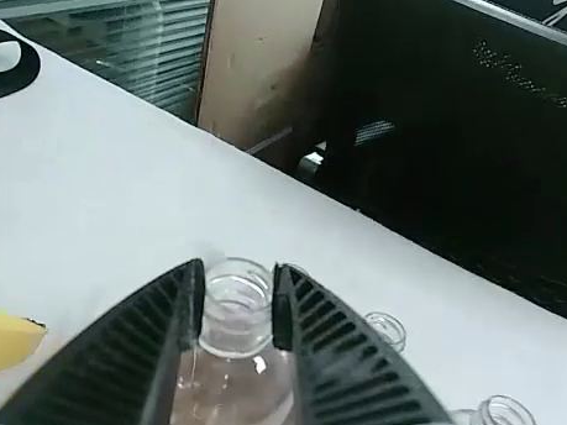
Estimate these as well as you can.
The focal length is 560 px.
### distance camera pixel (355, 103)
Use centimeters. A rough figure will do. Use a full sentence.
Along the camera's viewing axis, pixel (355, 103) is 66 centimeters out.

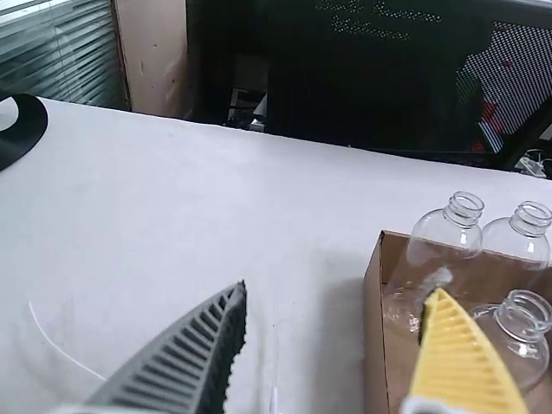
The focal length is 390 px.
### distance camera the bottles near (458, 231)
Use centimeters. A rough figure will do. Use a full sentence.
Along the camera's viewing axis, the bottles near (458, 231) is 29 centimeters out.

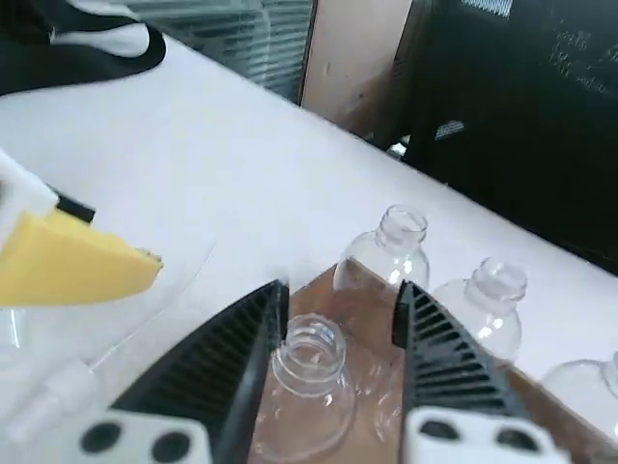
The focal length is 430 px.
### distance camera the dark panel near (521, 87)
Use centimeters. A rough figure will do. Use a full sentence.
Along the camera's viewing axis, the dark panel near (521, 87) is 49 centimeters out.

